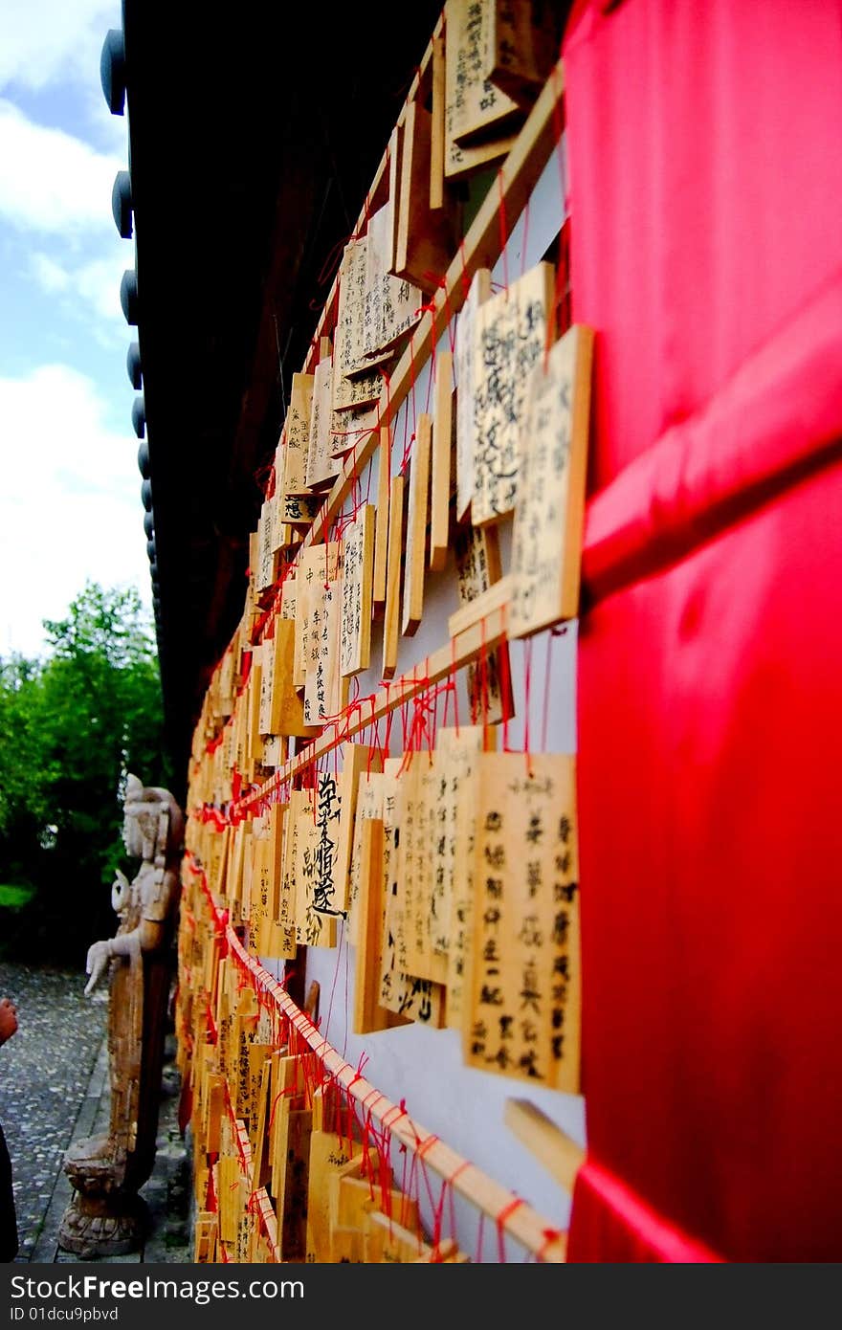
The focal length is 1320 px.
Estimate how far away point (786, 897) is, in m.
0.77
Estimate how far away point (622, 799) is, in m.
0.89
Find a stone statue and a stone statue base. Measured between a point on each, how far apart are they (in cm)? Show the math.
Stone statue: at (130, 1035), depth ≈ 380.0 cm
Stone statue base: at (99, 1203), depth ≈ 366.1 cm
Gap across the image ≈ 42.9 cm
Depth gap = 380.0 − 366.1 = 13.9 cm
Straight-line distance = √(gap across the image² + depth gap²) = √(42.9² + 13.9²) = 45.1 cm
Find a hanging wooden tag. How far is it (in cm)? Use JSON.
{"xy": [525, 920], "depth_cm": 94.2}
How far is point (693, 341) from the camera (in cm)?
86.0
